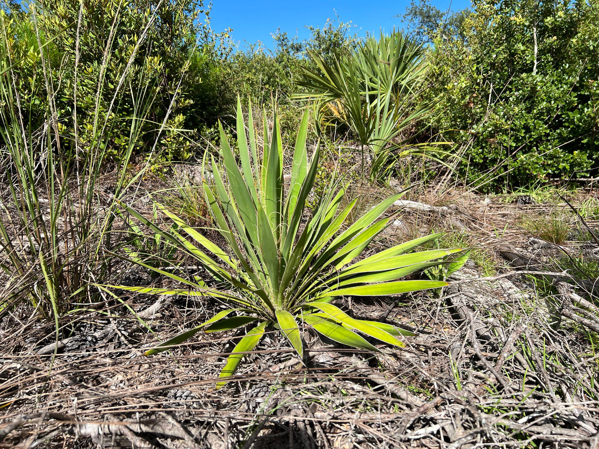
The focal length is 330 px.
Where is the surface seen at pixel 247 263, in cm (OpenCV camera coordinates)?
(-20, 15, 128)

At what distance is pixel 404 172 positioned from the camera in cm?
331

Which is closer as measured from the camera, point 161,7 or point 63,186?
point 63,186

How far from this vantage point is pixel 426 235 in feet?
7.41

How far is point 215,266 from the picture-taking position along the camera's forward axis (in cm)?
144

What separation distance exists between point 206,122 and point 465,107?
2865 millimetres

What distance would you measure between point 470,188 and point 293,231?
2421 mm

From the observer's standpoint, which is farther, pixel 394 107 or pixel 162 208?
pixel 394 107

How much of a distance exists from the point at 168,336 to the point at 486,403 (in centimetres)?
121

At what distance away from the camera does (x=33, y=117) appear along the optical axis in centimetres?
268

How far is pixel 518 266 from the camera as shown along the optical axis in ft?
6.27

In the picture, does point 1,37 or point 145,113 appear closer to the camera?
point 1,37

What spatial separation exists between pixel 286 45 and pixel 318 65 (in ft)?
11.6

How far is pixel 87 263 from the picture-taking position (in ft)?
4.59

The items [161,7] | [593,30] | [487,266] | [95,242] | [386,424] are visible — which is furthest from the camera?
[593,30]

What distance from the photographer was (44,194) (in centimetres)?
238

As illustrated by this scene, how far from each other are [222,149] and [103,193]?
149 cm

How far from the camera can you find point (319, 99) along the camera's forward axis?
3.32 meters

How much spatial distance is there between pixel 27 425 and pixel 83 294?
614 millimetres

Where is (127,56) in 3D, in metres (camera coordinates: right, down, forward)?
(-1.40, -1.37, 2.72)

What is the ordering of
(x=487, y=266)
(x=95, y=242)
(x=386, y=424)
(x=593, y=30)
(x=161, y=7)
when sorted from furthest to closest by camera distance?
(x=593, y=30)
(x=161, y=7)
(x=487, y=266)
(x=95, y=242)
(x=386, y=424)

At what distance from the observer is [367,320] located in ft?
5.03

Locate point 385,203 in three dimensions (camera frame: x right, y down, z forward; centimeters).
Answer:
(39, -9, 151)
